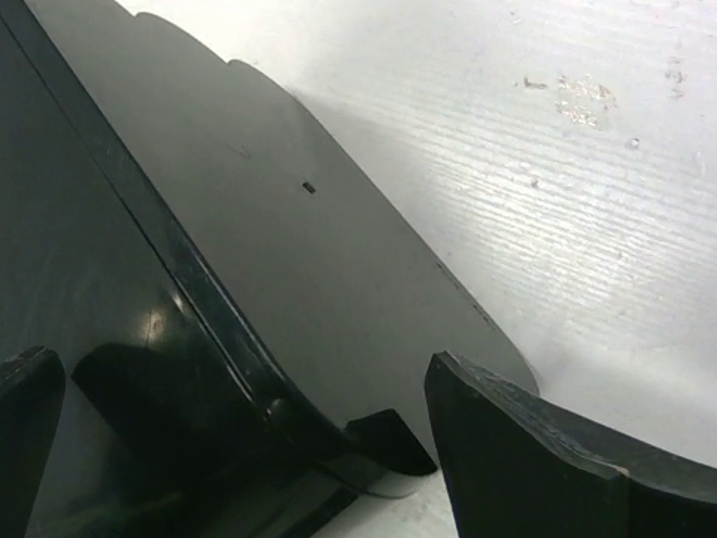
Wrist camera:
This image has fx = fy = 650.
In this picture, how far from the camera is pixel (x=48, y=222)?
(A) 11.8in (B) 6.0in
B
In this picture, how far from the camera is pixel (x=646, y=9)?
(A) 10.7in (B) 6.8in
A
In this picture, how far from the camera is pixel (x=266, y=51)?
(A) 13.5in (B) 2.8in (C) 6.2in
A
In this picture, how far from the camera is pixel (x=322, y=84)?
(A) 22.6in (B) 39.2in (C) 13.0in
C
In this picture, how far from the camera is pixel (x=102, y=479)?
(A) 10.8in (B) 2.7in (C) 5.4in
C
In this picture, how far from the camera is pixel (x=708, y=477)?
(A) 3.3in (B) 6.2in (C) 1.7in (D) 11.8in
A
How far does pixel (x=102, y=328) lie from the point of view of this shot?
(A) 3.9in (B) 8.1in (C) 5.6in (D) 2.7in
C
